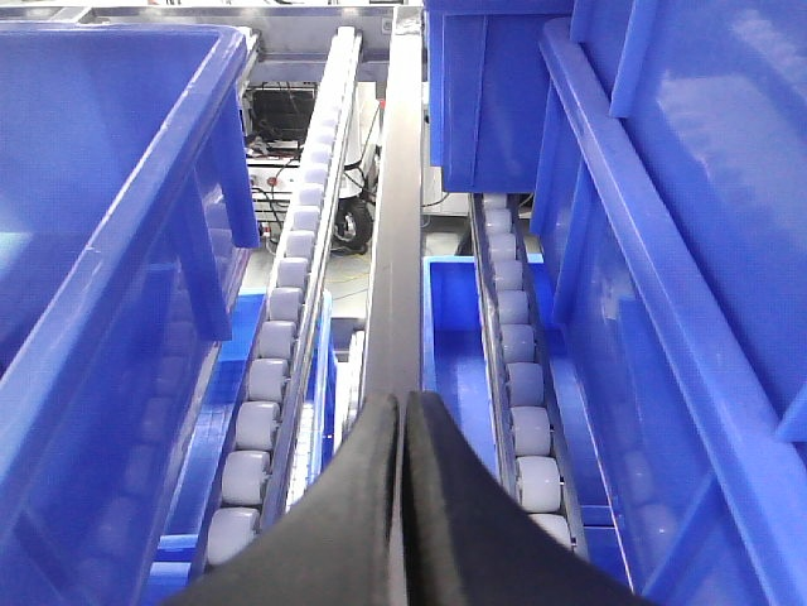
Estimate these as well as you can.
Prompt: Determine whether the steel rail at (397,227) is within 900 millimeters of the end-effector fingertips. (Y/N)
Response: Y.

